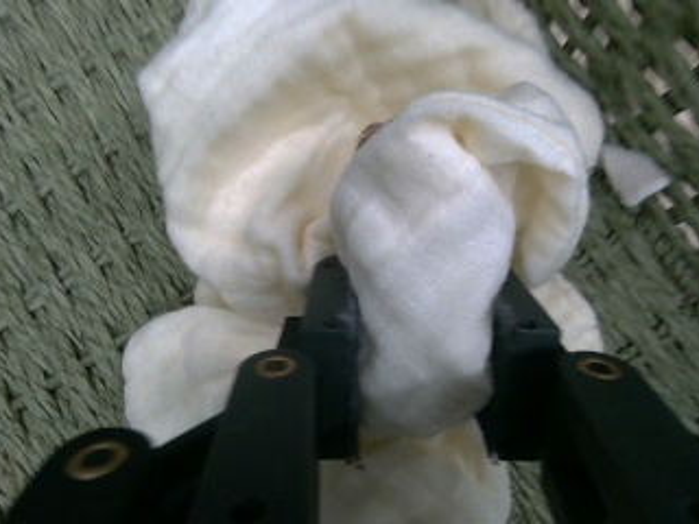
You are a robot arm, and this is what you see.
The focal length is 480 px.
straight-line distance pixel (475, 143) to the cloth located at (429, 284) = 2.7 centimetres
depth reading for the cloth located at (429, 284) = 8.2 centimetres
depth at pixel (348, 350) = 7.9 centimetres
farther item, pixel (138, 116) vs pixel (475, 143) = pixel (138, 116)
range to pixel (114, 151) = 14.1 centimetres
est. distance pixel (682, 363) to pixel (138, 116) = 17.2 centimetres
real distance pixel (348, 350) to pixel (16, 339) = 10.9 centimetres
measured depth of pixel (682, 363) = 12.9 centimetres
